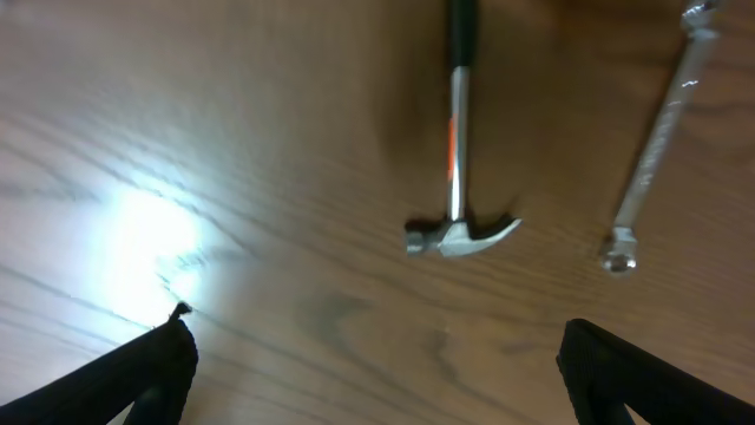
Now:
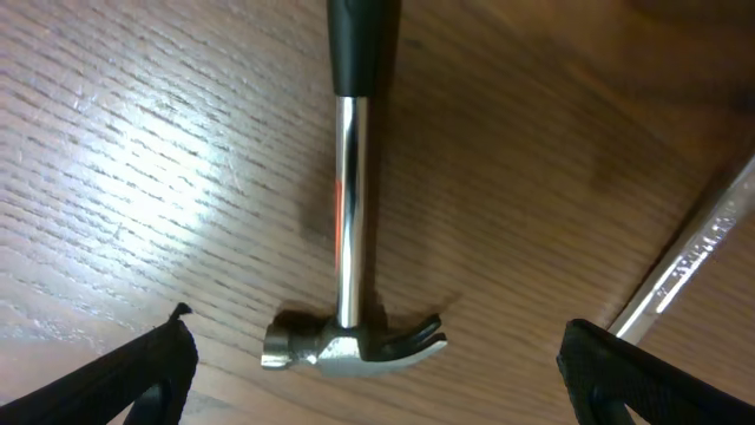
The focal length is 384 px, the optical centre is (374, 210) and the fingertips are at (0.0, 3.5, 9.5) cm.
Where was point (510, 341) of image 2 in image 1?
[553, 228]
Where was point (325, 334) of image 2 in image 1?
[444, 227]
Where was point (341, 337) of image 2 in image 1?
[456, 224]
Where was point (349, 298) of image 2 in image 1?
[458, 198]
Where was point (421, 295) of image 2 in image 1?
[497, 199]
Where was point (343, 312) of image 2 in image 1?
[453, 209]
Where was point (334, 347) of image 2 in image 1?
[451, 232]
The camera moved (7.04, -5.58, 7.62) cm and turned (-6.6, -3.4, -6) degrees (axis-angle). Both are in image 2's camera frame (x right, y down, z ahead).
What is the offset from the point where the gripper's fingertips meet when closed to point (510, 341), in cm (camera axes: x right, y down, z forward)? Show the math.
Match in image 1: (553, 228)
Lens distortion: small
With the camera's turn undone = (553, 228) rotated by (6.6, 3.4, 6) degrees = (581, 204)
Parallax in y = 204 - 341 = -137 px
Pixels from centre = 204 - 210 = -6 px
Depth = (focal length * move down - pixels from centre * move ahead) / parallax = (384 * (-5.58) - (-6) * 7.62) / (-137) = (-2142.72 - (-45.72)) / (-137) = -2097 / (-137) = 15.3 cm
Right of the camera = (x - centre x) * depth / focal length = (510 - 374) * 15.3 / 384 = 5.4 cm
Down from the camera = (y - centre y) * depth / focal length = (341 - 210) * 15.3 / 384 = 5.2 cm
From the fingertips = (right, down, depth) - fingertips = (5.4, 5.2, 15.3) - (0.0, 3.5, 9.5) = (5.4, 1.7, 5.8) cm
Between the fingers? no
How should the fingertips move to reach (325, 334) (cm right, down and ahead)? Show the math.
Match in image 1: (444, 227)
Lens distortion: small
With the camera's turn undone = (444, 227) rotated by (6.6, 3.4, 6) degrees = (468, 191)
Parallax in x = 468 - 325 = 143 px
Pixels from centre = 468 - 374 = 94 px
Depth = (focal length * move right - pixels from centre * move ahead) / parallax = (384 * 7.04 - 94 * 7.62) / 143 = (2703.36 - 716.28) / 143 = 1987.08 / 143 = 13.9 cm
Right of the camera = (x - centre x) * depth / focal length = (325 - 374) * 13.9 / 384 = -1.8 cm
Down from the camera = (y - centre y) * depth / focal length = (334 - 210) * 13.9 / 384 = 4.5 cm
From the fingertips = (right, down, depth) - fingertips = (-1.8, 4.5, 13.9) - (0.0, 3.5, 9.5) = (-1.8, 1.0, 4.4) cm
Between the fingers? no
